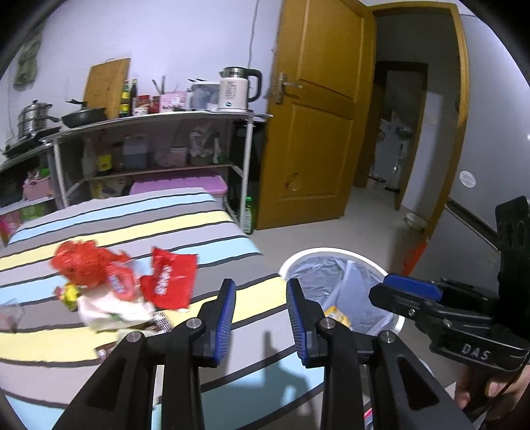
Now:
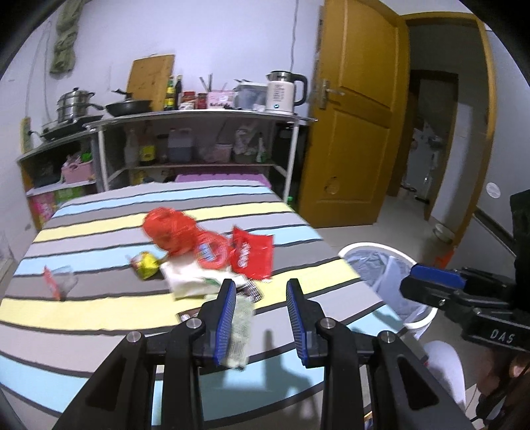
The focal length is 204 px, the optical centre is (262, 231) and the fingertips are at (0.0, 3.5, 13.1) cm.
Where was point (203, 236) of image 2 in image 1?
[109, 268]
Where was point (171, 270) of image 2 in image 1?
[83, 305]
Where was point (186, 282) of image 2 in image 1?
[95, 318]
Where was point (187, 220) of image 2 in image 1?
[91, 253]
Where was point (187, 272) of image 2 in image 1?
[101, 305]
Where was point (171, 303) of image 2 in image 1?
[93, 335]
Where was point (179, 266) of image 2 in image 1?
[92, 299]
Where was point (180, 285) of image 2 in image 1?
[92, 320]
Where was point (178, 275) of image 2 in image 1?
[88, 311]
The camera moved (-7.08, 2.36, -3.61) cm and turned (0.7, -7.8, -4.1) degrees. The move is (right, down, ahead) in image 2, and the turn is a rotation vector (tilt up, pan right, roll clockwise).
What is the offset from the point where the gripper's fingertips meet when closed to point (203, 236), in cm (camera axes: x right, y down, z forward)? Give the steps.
In image 1: (109, 268)
Lens distortion: too large to triangulate
Depth by eye ≈ 22.1 cm
Right of the camera ≈ -6.7 cm
Down from the camera ≈ 0.6 cm
From the fingertips = (right, down, depth) − fingertips = (-6.7, 0.6, 22.1) − (0.0, 3.5, 13.1) = (-6.7, -2.9, 9.0) cm
Between the fingers? no
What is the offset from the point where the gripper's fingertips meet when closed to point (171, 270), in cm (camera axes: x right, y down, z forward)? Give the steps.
In image 1: (83, 305)
Lens distortion: too large to triangulate
Depth by eye ≈ 19.3 cm
Right of the camera ≈ -9.5 cm
Down from the camera ≈ 4.1 cm
From the fingertips = (right, down, depth) − fingertips = (-9.5, 4.1, 19.3) − (0.0, 3.5, 13.1) = (-9.5, 0.6, 6.2) cm
Between the fingers? no
